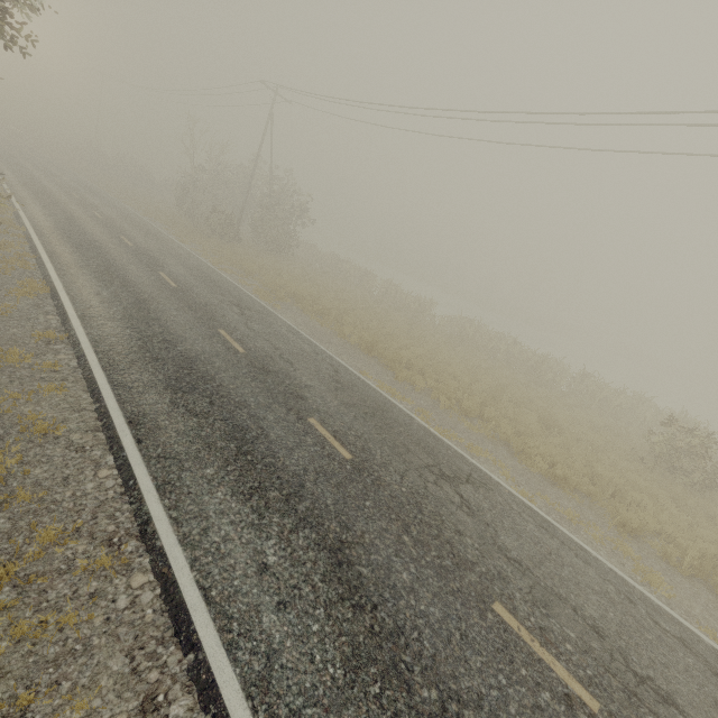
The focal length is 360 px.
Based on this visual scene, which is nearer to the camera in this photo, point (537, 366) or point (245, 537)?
point (245, 537)

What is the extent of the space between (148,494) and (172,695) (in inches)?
101

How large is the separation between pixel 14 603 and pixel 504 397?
15352 millimetres

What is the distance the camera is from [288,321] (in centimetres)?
1563

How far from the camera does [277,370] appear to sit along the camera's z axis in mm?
10242

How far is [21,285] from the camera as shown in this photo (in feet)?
34.1

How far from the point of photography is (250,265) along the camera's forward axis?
2134 cm

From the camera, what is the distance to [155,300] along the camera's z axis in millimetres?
12070

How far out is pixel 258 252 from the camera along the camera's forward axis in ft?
94.2

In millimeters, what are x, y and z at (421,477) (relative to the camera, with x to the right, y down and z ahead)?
(1358, 2581, 7828)

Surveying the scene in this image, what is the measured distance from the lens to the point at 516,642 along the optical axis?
496 cm

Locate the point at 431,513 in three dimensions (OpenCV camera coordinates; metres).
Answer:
(1.38, 2.94, 6.84)

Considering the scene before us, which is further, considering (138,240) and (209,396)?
(138,240)

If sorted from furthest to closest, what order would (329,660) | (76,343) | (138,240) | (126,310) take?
(138,240), (126,310), (76,343), (329,660)

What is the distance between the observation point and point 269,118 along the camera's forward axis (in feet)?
93.2

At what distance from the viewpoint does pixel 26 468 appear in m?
5.21

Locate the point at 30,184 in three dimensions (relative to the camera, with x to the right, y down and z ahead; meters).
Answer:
(-21.21, -11.28, 23.20)

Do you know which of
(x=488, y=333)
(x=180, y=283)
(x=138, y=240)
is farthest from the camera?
(x=488, y=333)

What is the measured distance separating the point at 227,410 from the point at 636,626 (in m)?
8.41

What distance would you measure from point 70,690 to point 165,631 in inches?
32.8

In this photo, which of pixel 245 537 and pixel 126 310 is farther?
pixel 126 310

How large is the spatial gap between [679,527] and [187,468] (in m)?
12.4
